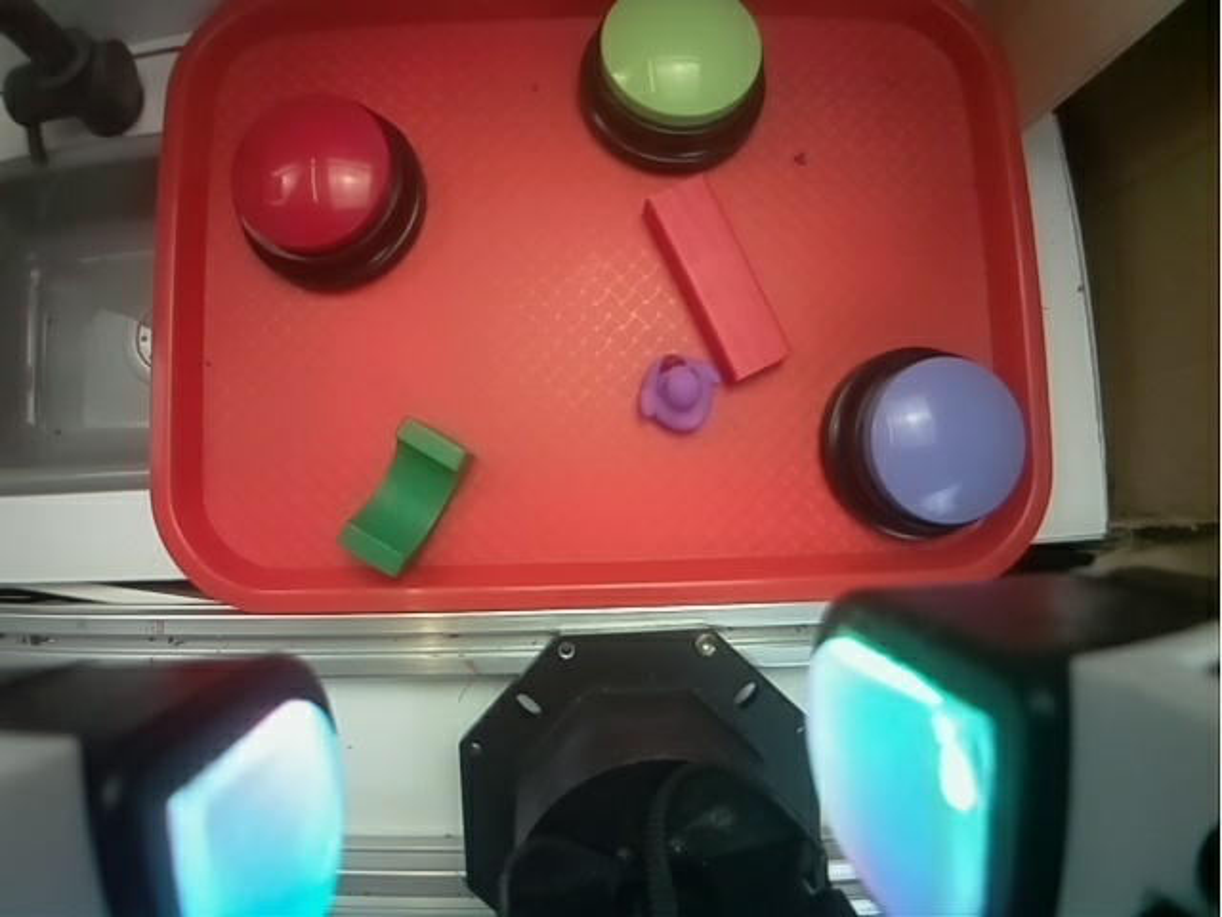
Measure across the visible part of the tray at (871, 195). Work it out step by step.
Actual size ~ 41.3 cm
Opposite edges: (157, 306), (1037, 306)
Size in pixels = 1037 - 157 = 880 px
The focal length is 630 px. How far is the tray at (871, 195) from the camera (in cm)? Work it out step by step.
Depth = focal length * actual size / size in pixels = 630 * 41.3 / 880 = 29.6 cm
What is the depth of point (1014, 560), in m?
0.278
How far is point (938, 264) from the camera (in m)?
0.297
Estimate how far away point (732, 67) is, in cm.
26.4
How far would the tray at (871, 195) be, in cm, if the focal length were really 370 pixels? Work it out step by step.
Depth = focal length * actual size / size in pixels = 370 * 41.3 / 880 = 17.4 cm
